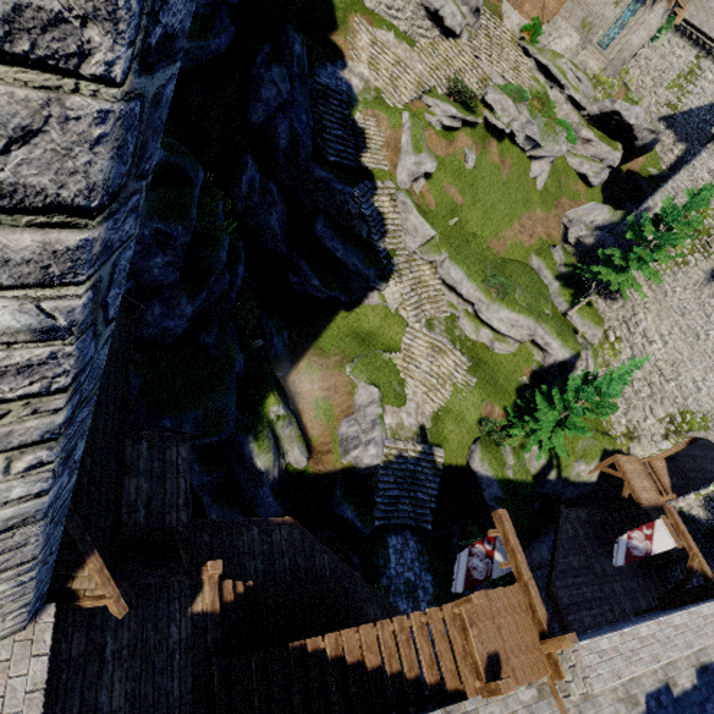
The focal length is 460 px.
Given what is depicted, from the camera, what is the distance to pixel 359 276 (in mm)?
25245

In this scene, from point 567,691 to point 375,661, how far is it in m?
4.53

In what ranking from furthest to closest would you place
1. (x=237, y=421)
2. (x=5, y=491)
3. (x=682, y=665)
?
(x=237, y=421), (x=682, y=665), (x=5, y=491)

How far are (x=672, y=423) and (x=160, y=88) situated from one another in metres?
32.5

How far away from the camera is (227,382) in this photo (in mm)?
17118

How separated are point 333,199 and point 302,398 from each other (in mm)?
10489

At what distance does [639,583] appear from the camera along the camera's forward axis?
23726 millimetres

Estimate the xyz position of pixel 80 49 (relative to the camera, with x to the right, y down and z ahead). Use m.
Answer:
(-0.68, -0.75, 1.22)

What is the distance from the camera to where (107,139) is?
143cm

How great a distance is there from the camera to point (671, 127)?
1720 inches

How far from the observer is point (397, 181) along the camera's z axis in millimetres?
27323

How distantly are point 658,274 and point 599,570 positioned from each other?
17.2m

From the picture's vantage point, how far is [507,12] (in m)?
35.8

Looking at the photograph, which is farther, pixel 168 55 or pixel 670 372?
pixel 670 372

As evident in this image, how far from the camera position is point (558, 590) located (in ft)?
66.6

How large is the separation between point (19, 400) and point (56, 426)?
0.37 m

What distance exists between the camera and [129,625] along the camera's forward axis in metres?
9.30

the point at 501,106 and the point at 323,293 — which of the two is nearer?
the point at 323,293

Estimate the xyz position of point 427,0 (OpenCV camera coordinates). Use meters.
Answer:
(4.35, -21.28, 29.10)

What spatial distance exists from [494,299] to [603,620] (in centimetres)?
1781

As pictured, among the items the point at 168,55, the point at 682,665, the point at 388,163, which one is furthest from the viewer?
the point at 388,163

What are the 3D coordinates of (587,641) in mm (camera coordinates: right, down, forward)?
(5356, 6590, 10060)

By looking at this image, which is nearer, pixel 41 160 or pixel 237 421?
pixel 41 160
